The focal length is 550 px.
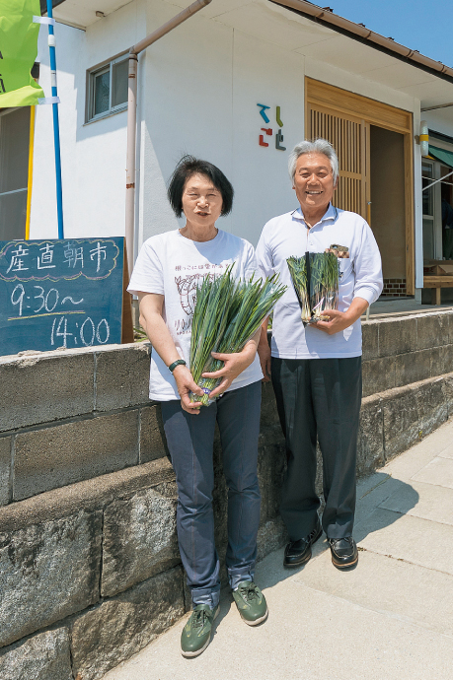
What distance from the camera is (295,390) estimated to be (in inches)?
109

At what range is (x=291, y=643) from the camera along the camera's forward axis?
2.35 metres

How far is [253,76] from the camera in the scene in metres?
6.16

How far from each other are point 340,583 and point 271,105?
5.30m

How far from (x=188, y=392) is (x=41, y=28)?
249 inches

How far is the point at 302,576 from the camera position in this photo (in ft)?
9.38

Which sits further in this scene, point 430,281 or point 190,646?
point 430,281

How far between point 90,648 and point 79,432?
2.85 ft

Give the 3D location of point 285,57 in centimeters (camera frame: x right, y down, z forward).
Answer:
(69, -330, 645)

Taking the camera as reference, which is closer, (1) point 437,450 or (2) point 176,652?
(2) point 176,652

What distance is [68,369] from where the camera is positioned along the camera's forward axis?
2.29 meters

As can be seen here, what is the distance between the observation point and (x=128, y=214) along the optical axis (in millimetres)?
5383

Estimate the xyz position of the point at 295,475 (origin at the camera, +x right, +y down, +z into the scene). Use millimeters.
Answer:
(359, 705, 2873)

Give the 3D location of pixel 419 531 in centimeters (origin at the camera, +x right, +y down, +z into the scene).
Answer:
(114, 114, 327)

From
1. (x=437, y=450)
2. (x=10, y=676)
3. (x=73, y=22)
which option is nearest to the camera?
(x=10, y=676)

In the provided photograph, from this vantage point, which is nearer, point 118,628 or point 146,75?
point 118,628

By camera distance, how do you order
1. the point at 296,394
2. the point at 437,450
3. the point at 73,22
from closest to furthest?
the point at 296,394
the point at 437,450
the point at 73,22

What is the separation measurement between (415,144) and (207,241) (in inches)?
284

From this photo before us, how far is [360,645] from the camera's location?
7.63 ft

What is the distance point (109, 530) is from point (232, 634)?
2.34 ft

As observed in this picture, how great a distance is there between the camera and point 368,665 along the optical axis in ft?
7.25

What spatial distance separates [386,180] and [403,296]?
1883 millimetres

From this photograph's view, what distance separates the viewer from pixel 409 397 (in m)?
4.61
